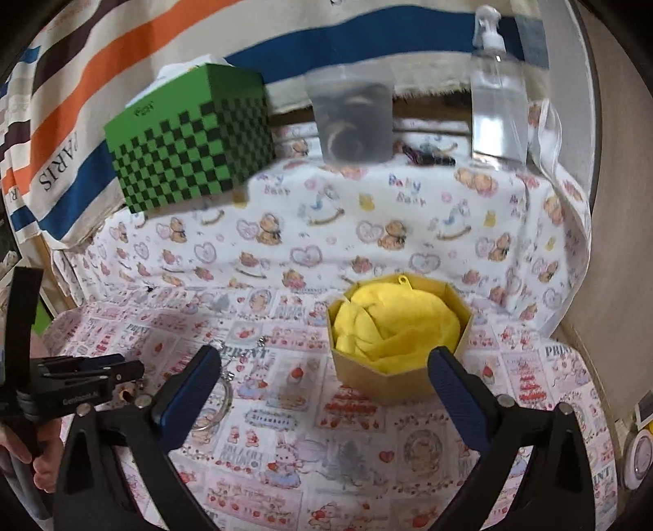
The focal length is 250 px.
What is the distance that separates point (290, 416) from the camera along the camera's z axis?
17.4 cm

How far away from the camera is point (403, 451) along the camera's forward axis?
0.14 metres

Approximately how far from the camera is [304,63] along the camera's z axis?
22.8cm

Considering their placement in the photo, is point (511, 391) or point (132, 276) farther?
point (132, 276)

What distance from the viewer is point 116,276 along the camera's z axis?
14.33 inches

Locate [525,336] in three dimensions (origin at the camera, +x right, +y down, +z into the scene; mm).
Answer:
(217, 66, 200)

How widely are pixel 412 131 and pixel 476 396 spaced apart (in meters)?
0.32

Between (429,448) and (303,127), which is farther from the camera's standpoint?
(303,127)

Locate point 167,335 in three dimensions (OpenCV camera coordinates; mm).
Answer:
(-194, 73, 259)

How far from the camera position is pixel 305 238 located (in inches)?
10.43

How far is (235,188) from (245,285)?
143mm

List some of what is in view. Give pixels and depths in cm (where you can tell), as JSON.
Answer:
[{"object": "clear pump bottle", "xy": [497, 94]}, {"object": "gold octagonal box", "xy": [387, 379], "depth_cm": 15.1}, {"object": "green checkered box", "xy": [191, 138], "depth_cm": 18.7}, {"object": "grey cup", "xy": [352, 122], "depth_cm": 20.6}]

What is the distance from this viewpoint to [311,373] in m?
0.21

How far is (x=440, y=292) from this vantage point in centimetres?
22.2

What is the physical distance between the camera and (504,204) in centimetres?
19.9

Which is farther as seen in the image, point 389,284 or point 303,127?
point 303,127

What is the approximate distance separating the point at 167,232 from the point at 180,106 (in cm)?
17.2

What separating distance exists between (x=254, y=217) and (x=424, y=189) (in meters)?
0.17
